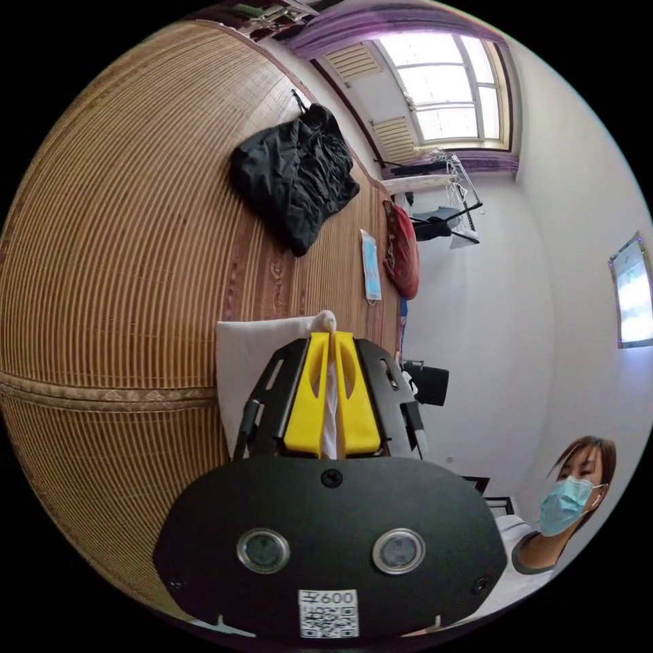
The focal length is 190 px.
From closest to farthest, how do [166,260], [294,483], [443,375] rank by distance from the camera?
[294,483] < [166,260] < [443,375]

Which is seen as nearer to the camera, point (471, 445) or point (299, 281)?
point (299, 281)

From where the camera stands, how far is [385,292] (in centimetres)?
103.6

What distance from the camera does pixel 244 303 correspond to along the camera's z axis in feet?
1.174

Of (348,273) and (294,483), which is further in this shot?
(348,273)

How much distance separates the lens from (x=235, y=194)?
1.003 feet

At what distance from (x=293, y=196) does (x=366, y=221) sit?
2.028 ft

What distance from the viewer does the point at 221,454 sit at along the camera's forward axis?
30.5 centimetres

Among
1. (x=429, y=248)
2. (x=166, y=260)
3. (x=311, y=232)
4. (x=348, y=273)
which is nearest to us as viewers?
(x=166, y=260)

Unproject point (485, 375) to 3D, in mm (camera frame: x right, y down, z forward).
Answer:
(2740, 765, 2677)

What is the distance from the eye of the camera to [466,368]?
2.862 meters

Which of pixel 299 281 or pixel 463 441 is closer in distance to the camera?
pixel 299 281

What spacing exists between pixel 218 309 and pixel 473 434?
419.3 cm

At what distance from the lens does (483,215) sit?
9.127 ft

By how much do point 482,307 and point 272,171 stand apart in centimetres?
376.2

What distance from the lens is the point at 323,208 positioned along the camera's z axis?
50.1 centimetres

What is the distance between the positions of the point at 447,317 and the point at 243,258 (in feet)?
11.712

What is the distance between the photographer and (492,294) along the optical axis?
269.1 cm

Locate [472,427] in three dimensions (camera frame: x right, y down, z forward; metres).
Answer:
(2.627, 1.755, 2.698)

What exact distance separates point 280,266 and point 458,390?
11.995 ft

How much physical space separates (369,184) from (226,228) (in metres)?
1.008

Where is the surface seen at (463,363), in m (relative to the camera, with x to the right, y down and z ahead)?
(2.364, 0.550, 2.892)

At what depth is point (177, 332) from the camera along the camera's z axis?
0.247 metres
